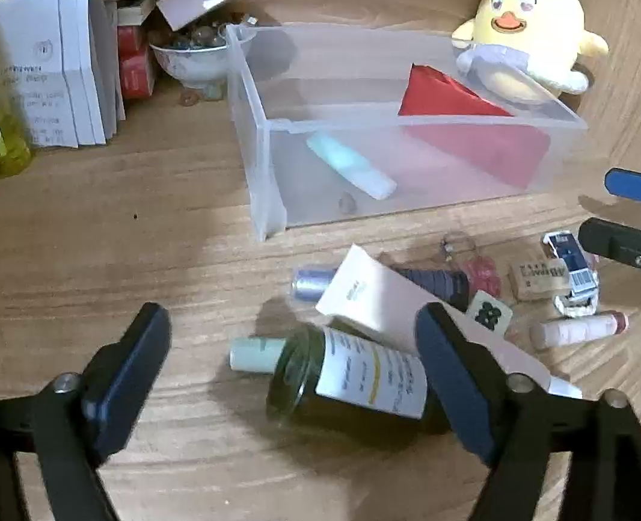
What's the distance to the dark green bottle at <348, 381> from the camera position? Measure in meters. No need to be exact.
about 0.12 m

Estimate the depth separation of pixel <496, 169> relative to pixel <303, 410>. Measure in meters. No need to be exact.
about 0.12 m

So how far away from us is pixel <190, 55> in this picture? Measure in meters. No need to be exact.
about 0.27 m

